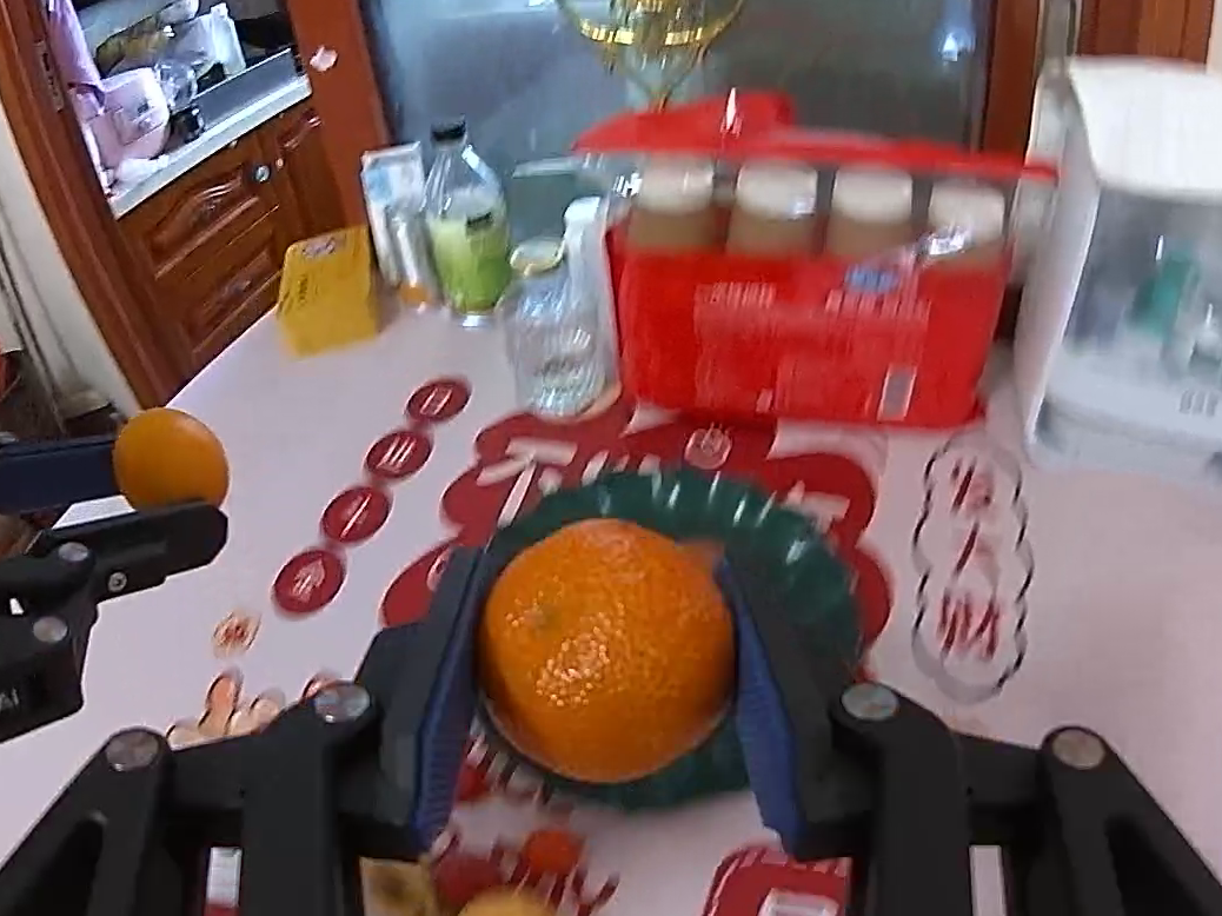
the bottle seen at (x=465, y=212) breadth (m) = 0.08
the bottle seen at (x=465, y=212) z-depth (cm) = 63
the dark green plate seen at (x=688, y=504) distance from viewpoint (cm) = 47
